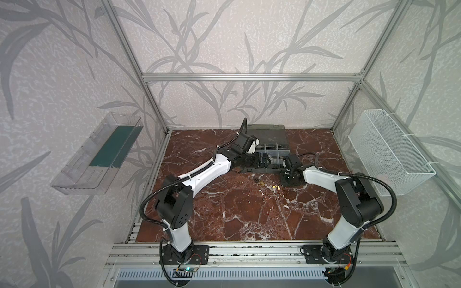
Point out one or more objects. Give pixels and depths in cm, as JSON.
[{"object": "aluminium back crossbar", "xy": [353, 77], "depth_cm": 96.6}, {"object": "aluminium frame post", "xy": [345, 107], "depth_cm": 111.6}]
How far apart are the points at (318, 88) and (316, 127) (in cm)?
31.1
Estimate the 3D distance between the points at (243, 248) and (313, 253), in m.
0.298
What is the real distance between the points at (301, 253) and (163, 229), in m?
0.578
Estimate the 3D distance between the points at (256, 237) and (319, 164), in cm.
56.7
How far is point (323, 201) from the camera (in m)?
0.913
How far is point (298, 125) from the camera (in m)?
1.286
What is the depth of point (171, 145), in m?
1.156
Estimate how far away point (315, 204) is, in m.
0.902
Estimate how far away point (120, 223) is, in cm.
82.9
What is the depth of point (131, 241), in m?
0.817
